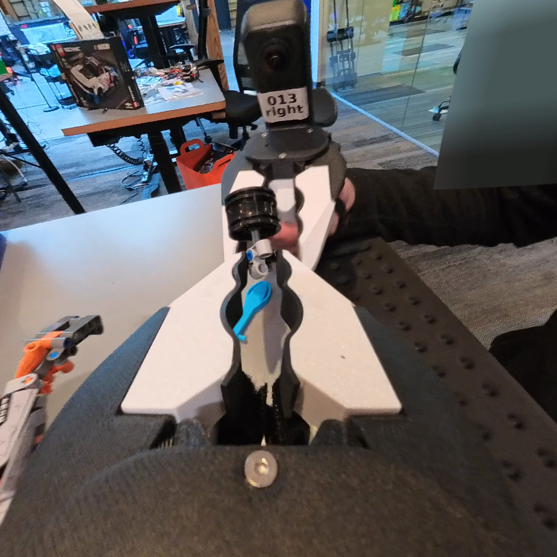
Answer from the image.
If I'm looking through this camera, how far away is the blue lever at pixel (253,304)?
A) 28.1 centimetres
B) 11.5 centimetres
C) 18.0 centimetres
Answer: A
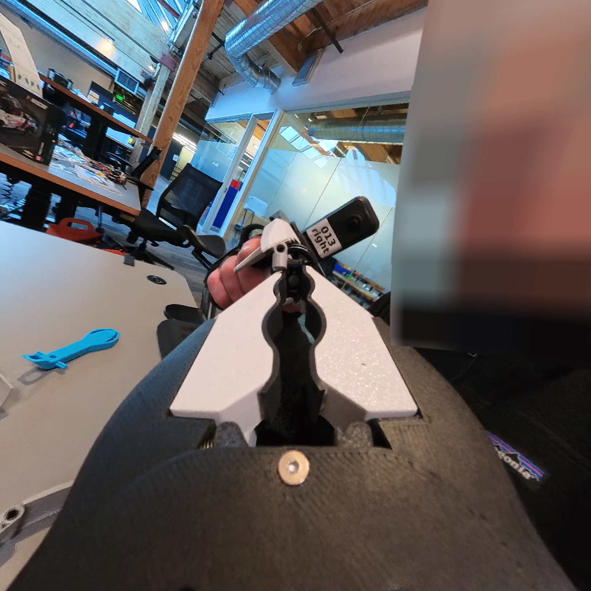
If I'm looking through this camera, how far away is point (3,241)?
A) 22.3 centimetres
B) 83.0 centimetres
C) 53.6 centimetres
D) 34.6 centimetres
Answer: D
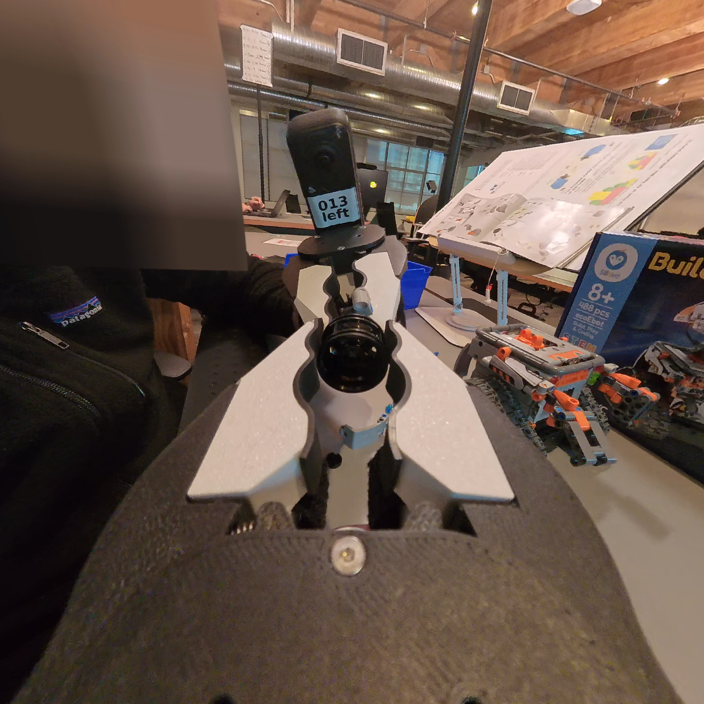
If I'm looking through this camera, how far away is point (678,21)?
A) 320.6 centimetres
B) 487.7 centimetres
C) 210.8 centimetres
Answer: A
